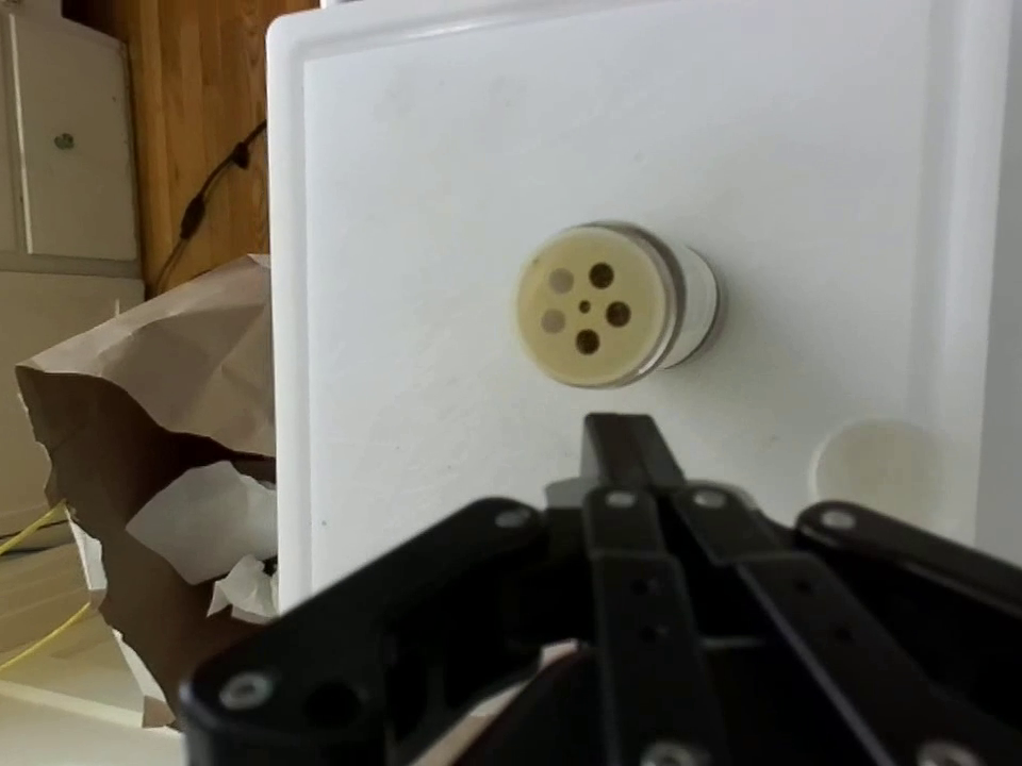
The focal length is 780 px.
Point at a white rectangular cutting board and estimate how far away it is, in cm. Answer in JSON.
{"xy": [763, 126], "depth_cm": 27.1}
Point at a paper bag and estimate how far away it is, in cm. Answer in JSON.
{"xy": [149, 395], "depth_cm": 51.5}
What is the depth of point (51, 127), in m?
1.564
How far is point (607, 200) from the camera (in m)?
0.296
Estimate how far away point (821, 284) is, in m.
0.267
